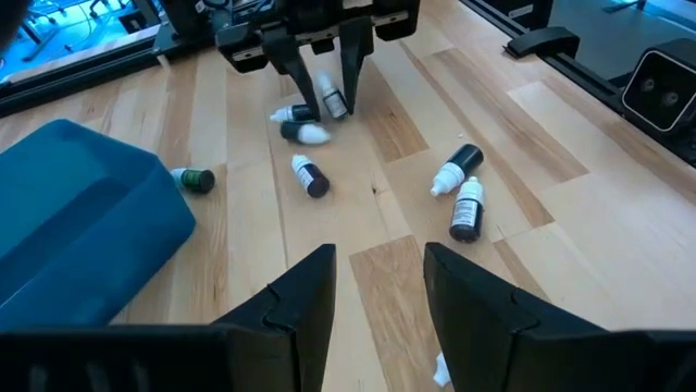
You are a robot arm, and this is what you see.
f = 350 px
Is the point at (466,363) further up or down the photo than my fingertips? Down.
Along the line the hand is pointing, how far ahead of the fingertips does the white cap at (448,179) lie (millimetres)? Roughly 140 mm.
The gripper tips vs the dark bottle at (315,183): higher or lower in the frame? Lower.
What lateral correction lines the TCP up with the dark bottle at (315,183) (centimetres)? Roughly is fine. Left 4 cm.
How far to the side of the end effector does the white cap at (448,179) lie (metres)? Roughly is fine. Right 0.06 m.
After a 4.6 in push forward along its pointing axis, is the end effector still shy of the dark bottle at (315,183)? Yes.
